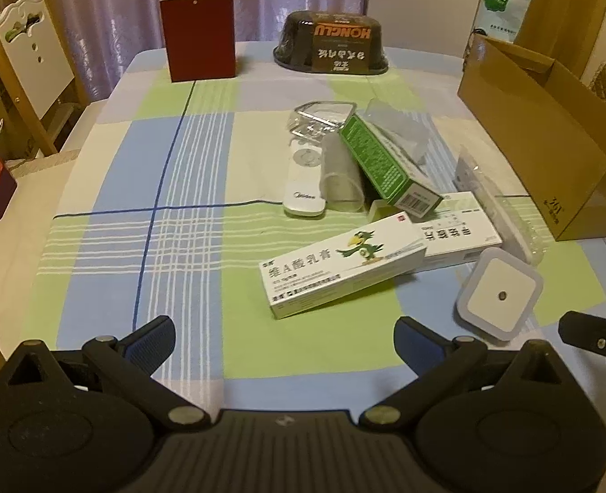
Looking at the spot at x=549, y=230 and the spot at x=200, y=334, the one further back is the spot at x=549, y=230.
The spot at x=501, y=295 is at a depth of 23 centimeters.
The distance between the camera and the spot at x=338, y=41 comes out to 47 centimeters.
